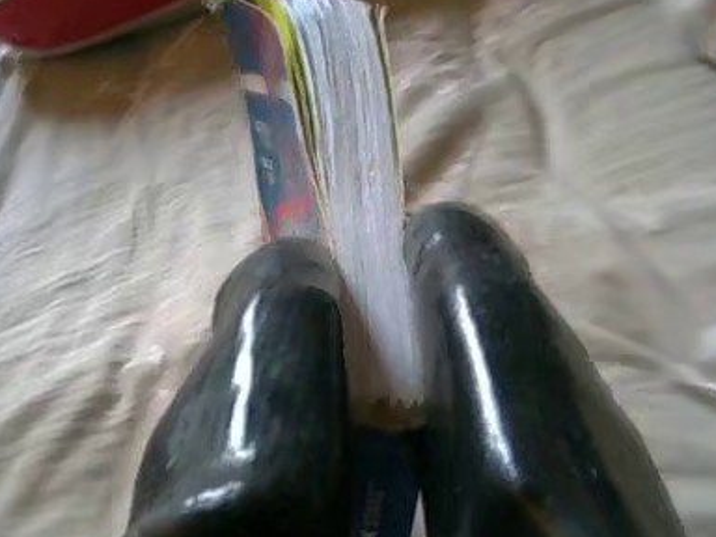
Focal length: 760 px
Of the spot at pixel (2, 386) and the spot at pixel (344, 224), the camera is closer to the spot at pixel (344, 224).
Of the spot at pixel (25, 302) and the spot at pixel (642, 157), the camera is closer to the spot at pixel (642, 157).
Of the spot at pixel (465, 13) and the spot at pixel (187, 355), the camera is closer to the spot at pixel (187, 355).
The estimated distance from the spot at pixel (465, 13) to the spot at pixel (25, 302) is 387 mm.
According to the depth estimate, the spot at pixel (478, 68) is 528 mm from the camera.
